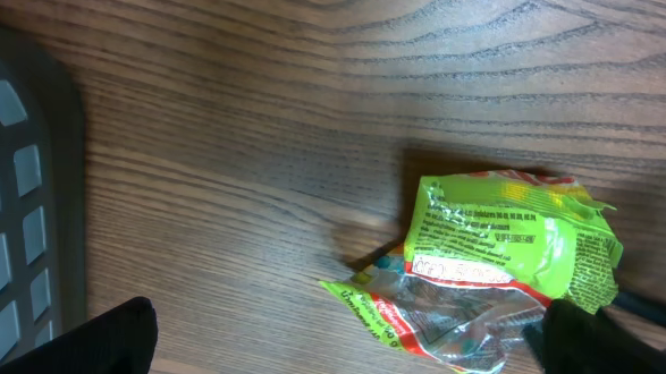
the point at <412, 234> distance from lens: 0.175 meters.
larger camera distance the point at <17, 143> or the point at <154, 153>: The point at <154, 153>.
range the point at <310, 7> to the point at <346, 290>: 0.145 meters.
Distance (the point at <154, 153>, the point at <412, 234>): 0.152 meters.
